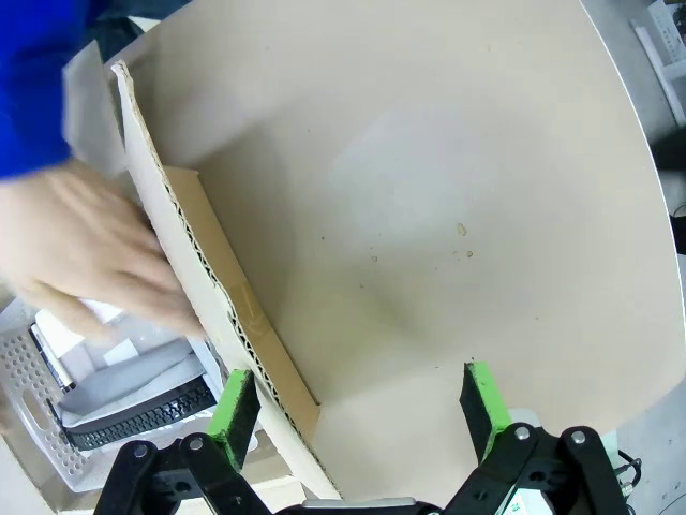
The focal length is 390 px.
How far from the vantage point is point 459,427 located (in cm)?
34.4

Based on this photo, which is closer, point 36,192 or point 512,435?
point 512,435

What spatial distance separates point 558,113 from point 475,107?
79 millimetres

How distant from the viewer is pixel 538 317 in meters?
0.318

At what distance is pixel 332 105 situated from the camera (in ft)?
0.995

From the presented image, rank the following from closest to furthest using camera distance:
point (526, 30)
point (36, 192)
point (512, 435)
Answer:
1. point (512, 435)
2. point (36, 192)
3. point (526, 30)

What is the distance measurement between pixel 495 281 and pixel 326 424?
207 mm

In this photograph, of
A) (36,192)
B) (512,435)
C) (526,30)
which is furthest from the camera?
(526,30)

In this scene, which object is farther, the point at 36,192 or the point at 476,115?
the point at 476,115

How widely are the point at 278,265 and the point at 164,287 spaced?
11.7cm

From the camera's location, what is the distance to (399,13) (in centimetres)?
28.3

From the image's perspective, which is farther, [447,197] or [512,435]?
[447,197]

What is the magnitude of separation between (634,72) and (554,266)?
121.8 cm

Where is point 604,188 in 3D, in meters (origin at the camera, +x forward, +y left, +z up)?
(0.292, -0.236, 0.071)

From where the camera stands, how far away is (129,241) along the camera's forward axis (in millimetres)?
214

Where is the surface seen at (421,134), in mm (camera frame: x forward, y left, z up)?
(301, -64, 108)

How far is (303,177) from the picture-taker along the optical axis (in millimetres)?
316

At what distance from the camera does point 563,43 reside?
10.70 inches

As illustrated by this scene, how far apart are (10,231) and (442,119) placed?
0.323 metres

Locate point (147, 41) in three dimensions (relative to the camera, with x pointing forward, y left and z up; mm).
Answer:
(305, 195, 223)

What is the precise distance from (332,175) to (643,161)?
298 millimetres

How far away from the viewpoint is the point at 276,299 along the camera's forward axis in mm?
337

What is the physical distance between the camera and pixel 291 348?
0.344 meters
